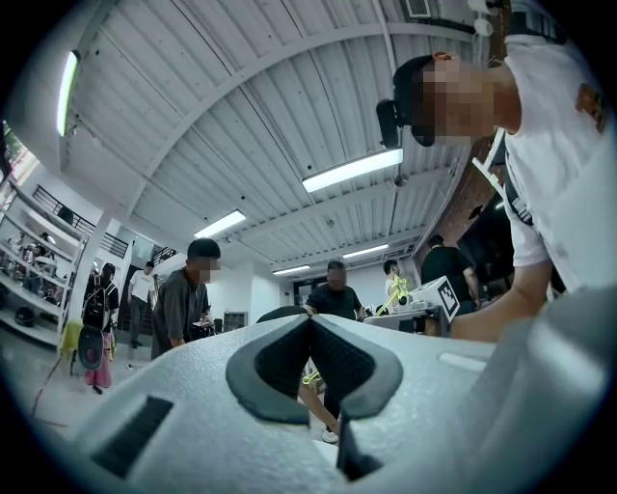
Is the surface at <187, 161> less than 1 m out from the lens? -> No
Tell me the distance from the viewpoint to the surface at <320, 259>. A rough figure will do. Tell me briefly. -> Approximately 4.3 m.
How far away from the viewer does the surface at <272, 164> sit? A rough figure will do. Answer in a sentence. -> The depth is 1.8 m.
Say the depth of the surface at <272, 127>. A rough figure will do. Tell me briefly. -> Close to 1.4 m.
If I'm looking through this camera, how far away is the surface at <207, 164>? A rough figure will do. Answer in a sentence. -> Its depth is about 1.6 m.
